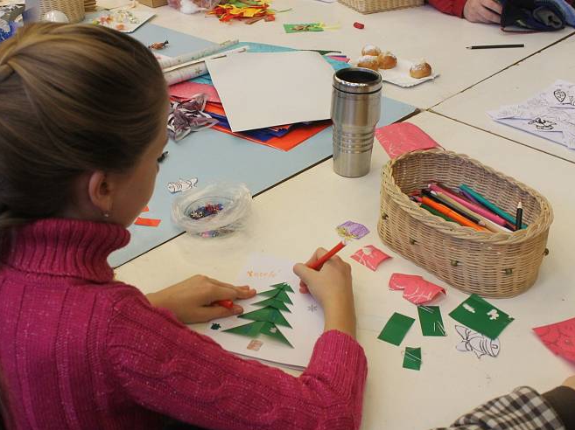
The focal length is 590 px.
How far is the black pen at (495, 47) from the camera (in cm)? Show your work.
Edges: (466, 47), (524, 45)
True span across the line of sight ≈ 16.9 cm
Span in pixels = √((524 - 466)² + (47 - 45)²) = 58 px
Depth = focal length × true span / span in pixels = 590 × 16.9 / 58 = 171.9 cm
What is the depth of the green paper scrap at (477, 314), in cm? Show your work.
Edges: (459, 303), (502, 331)
True span across the line of sight ≈ 7.6 cm
Span in pixels = √((502 - 459)² + (331 - 303)²) = 51 px
Depth = focal length × true span / span in pixels = 590 × 7.6 / 51 = 87.9 cm
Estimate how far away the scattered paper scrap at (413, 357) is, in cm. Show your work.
Edges: (411, 347), (411, 369)
True span across the line of sight ≈ 3.1 cm
Span in pixels = 369 - 347 = 22 px
Depth = focal length × true span / span in pixels = 590 × 3.1 / 22 = 83.1 cm
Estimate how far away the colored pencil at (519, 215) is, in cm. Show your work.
Edges: (519, 201), (519, 230)
True span across the line of sight ≈ 4.6 cm
Span in pixels = 230 - 201 = 29 px
Depth = focal length × true span / span in pixels = 590 × 4.6 / 29 = 93.6 cm
